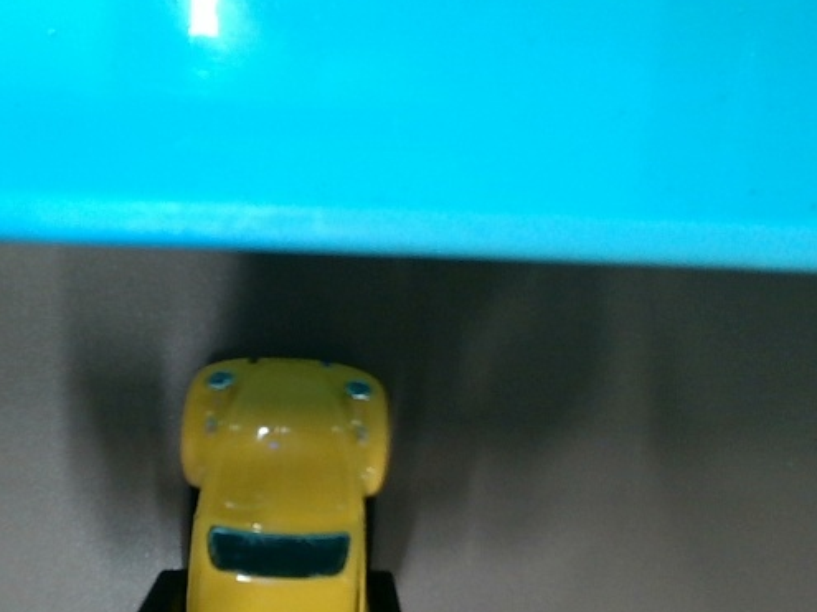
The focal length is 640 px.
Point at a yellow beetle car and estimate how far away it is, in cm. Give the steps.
Position in the image: (286, 437)
Edges: (190, 561), (367, 563)
Size in the image = sqrt((367 - 190)^2 + (563 - 561)^2) = 177 px
Physical size: about 3.8 cm
Depth = focal length * physical size / size in the image = 640 * 3.8 / 177 = 13.7 cm
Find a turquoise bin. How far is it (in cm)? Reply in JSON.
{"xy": [520, 117], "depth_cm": 15.4}
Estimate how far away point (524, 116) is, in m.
0.154
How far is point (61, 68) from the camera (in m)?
0.147
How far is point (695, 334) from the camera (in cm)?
16.4
